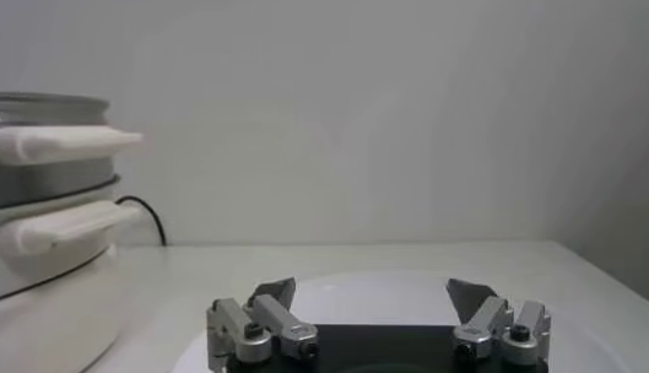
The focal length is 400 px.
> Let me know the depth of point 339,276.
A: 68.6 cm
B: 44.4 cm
B
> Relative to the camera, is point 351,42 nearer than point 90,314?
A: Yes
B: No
B
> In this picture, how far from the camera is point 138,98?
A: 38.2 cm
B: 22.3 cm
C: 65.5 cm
C
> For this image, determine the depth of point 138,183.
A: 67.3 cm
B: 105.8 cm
A
